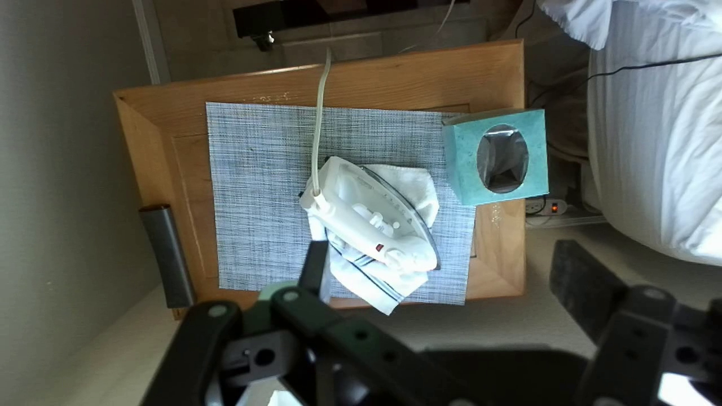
Looking through the camera, the striped cloth at x=367, y=285 is about 712 millimeters away.
Of the point at x=117, y=363 and the point at x=192, y=70, the one farther from the camera is the point at x=192, y=70.
Between the point at x=321, y=72 and the point at x=624, y=75, the greater distance from the camera belongs to the point at x=624, y=75.
The offset in depth of the point at x=162, y=198 relative to the point at x=351, y=221 is 138 millimeters.
From where the picture was taken, the point at x=426, y=212 is about 677 millimeters away.
The Euclidean distance from the point at x=426, y=212 to the point at x=351, y=221 measures 153 millimeters.
The vector from the striped cloth at x=367, y=285 to the point at x=192, y=70 has a length of 978 millimeters.
